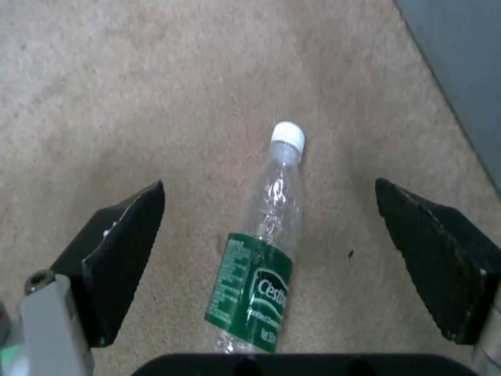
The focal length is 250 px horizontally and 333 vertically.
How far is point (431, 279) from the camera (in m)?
0.086
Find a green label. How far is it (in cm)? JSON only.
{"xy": [248, 302], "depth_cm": 17.4}
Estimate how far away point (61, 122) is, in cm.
29.6
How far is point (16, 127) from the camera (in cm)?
29.8
